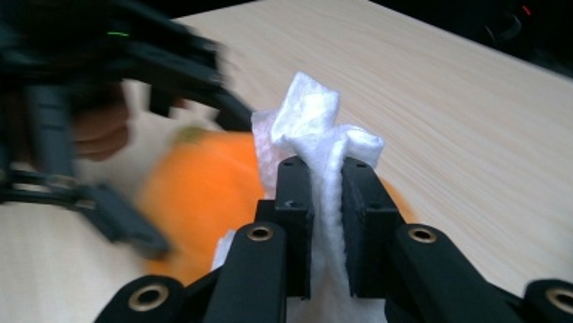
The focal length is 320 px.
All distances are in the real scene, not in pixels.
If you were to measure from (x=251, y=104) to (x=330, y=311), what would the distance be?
11.18 inches

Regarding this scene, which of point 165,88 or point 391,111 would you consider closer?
point 165,88

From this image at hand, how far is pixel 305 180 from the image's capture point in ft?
0.284

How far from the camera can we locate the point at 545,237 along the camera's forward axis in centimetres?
23.4

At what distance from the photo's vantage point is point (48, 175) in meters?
0.122

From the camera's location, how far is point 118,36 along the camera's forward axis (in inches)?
6.07

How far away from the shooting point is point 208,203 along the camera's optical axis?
0.119m

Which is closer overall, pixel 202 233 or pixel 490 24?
pixel 202 233

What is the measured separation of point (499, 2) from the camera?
140.2 cm

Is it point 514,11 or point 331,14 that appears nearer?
point 331,14

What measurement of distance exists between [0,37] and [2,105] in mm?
28

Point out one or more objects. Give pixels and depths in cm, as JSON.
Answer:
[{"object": "bunched white wet wipe", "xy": [318, 132], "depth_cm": 11.3}]

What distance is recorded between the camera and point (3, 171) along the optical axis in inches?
4.69

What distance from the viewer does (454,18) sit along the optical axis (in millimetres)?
1415

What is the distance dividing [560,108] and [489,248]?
241 millimetres

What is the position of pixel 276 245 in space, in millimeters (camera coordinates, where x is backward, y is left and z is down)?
(-64, 2, 17)

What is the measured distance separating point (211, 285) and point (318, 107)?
80 mm

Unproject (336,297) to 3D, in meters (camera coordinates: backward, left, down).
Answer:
(-0.087, -0.013, 0.036)
